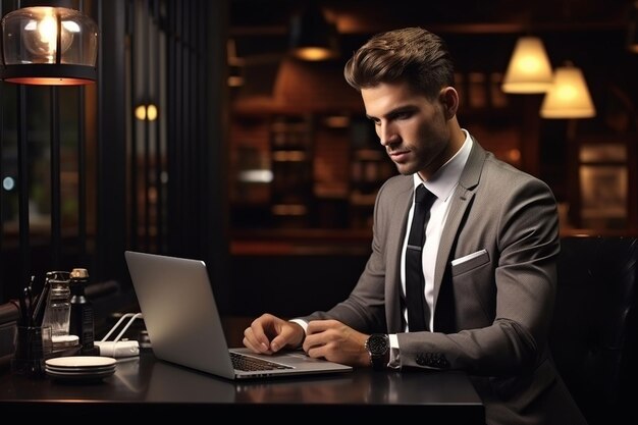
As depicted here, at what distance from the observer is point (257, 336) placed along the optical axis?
2279 mm

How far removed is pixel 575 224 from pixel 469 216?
32.1 ft

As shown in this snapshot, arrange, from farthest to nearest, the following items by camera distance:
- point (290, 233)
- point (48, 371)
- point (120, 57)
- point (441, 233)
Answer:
point (290, 233), point (120, 57), point (441, 233), point (48, 371)

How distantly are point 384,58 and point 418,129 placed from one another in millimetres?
183

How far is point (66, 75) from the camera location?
2252 millimetres

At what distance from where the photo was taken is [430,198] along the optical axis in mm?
2510

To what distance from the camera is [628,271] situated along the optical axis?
248 centimetres

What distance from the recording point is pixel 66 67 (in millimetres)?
2254

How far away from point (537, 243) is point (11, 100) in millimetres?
10017

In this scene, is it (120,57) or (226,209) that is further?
(226,209)

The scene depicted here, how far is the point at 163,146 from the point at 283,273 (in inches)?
53.8

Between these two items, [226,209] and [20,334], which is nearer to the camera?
[20,334]

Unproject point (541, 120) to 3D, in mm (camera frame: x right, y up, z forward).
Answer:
(2657, 1094, 11922)

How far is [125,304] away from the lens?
3.67 metres

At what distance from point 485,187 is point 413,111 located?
263 millimetres

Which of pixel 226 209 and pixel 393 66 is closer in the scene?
pixel 393 66

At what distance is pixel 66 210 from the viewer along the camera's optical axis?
11.6 meters

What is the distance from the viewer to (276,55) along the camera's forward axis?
40.6 feet

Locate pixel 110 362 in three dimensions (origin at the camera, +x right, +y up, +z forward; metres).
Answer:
(-0.43, -0.31, 2.04)

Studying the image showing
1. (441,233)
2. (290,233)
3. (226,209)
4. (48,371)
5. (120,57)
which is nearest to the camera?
(48,371)

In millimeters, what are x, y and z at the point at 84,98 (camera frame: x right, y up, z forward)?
(-749, 364, 3186)

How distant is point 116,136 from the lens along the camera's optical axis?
11.9 feet

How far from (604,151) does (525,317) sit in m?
10.2
